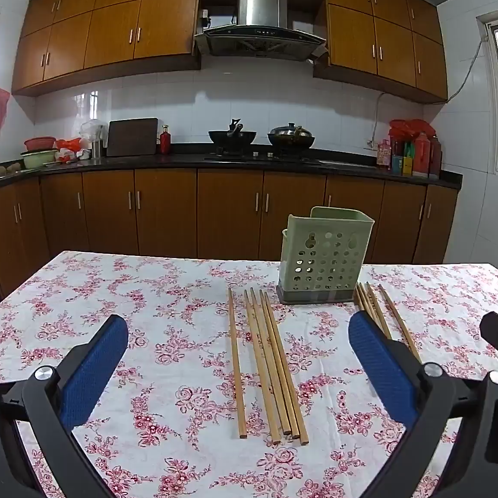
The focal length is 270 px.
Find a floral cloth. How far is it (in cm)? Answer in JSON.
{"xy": [136, 347], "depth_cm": 29.6}
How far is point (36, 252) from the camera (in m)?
1.455
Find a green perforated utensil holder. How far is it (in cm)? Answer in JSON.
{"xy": [326, 260], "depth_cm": 38.6}
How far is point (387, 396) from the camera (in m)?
0.071
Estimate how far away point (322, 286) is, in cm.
40.4
